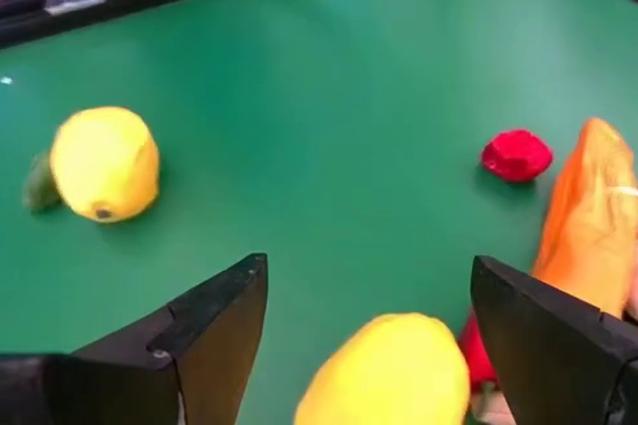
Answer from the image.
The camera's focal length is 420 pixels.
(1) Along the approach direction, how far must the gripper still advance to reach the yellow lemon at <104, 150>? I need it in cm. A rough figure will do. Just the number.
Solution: 11
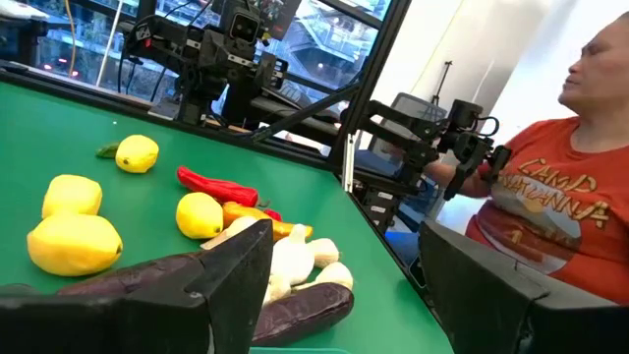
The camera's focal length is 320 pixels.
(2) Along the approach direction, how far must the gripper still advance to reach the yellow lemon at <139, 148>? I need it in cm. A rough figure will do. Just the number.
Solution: 34
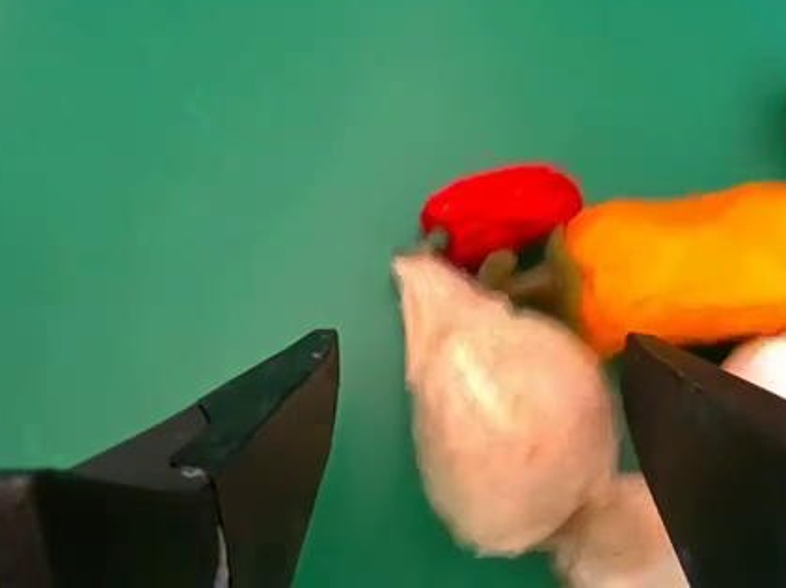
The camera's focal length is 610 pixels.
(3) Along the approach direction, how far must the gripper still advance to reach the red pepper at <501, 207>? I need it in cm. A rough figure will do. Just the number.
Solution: 3
